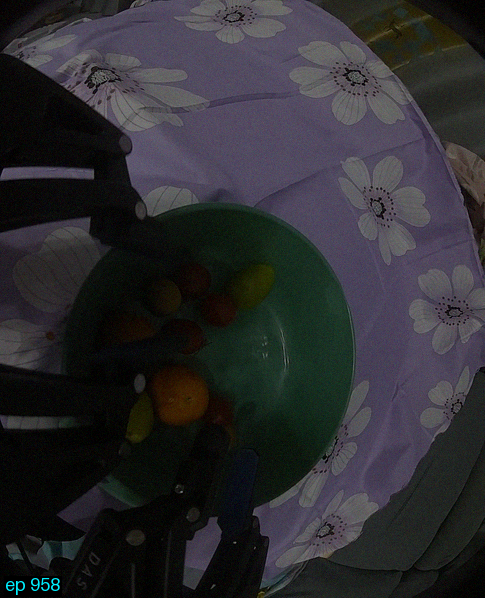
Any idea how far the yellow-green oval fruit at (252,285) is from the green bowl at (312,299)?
approximately 5.4 centimeters

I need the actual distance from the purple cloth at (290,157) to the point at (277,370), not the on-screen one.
approximately 27.1 centimeters

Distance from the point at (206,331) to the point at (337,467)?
approximately 35.3 centimeters

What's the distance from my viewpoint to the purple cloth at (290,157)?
approximately 26.6 centimeters

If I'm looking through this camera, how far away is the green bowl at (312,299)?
approximately 18.8 centimeters

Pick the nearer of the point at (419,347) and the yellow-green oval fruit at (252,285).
the yellow-green oval fruit at (252,285)

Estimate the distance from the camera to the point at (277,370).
approximately 21.4 centimeters

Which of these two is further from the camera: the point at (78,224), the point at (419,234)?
the point at (419,234)

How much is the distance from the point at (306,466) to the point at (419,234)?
approximately 50.7 centimeters

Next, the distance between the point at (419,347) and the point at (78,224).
approximately 67.4 centimeters

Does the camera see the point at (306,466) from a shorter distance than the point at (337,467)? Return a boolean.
true

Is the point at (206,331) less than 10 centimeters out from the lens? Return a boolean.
false

